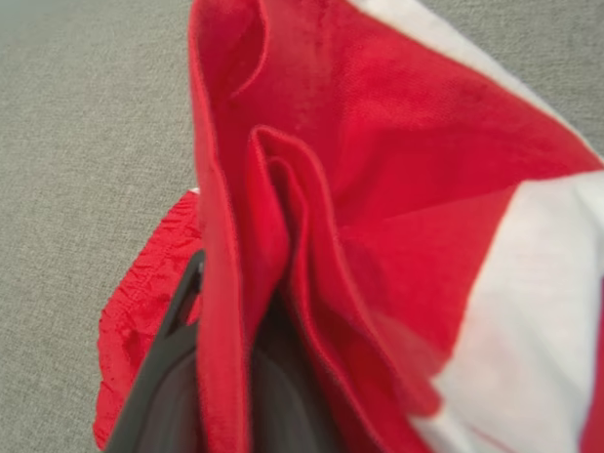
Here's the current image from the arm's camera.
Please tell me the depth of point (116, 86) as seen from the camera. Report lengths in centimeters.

28.4

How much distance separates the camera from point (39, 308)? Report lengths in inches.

8.9

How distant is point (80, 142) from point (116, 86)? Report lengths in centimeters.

4.3

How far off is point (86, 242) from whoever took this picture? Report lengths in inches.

9.2

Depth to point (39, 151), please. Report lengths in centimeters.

28.0

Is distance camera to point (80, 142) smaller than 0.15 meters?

Nope

